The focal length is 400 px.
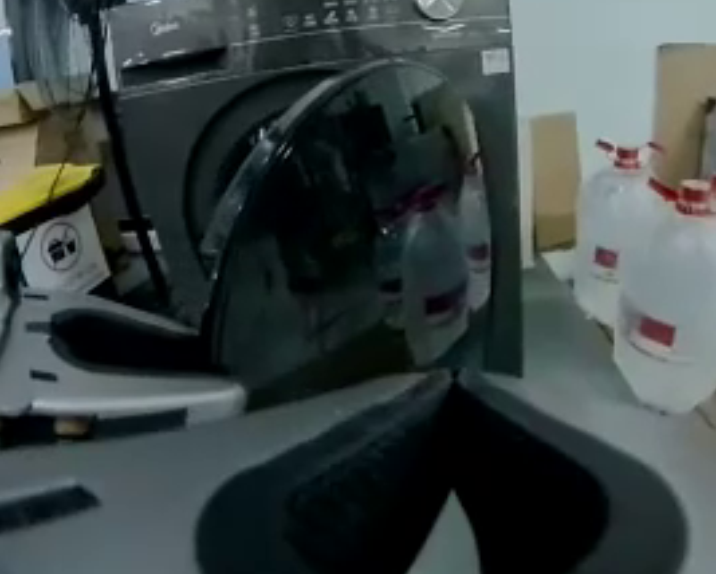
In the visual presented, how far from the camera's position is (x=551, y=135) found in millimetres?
1195

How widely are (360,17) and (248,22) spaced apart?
0.157 meters

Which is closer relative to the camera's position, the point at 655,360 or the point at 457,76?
the point at 457,76

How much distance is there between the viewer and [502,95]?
1.650ft

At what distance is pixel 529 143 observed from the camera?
1.214 meters

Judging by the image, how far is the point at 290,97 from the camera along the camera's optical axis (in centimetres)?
53.2

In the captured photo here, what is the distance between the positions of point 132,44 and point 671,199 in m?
1.015

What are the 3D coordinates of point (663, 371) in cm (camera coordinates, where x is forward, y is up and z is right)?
(76.9, -22.9, 66.5)

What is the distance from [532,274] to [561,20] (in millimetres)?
907

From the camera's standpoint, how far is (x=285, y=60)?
1.632 feet

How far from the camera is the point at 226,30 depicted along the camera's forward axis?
48.6 cm

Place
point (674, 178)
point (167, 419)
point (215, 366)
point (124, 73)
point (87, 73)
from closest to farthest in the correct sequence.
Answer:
point (167, 419) → point (215, 366) → point (124, 73) → point (674, 178) → point (87, 73)

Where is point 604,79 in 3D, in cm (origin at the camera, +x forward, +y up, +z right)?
(110.0, 69.8, 84.9)

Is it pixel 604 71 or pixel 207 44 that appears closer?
pixel 207 44

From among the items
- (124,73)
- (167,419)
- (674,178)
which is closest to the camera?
(167,419)

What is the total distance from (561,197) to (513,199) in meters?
0.866

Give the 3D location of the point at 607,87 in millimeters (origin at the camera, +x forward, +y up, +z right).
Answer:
(1114, 674, 865)

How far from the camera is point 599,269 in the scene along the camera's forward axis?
1.043 m

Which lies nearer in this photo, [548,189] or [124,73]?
[124,73]

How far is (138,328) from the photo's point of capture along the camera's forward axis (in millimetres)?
226

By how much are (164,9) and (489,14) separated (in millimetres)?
469

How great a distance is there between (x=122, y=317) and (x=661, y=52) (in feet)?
5.408

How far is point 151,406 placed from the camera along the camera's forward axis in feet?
0.588
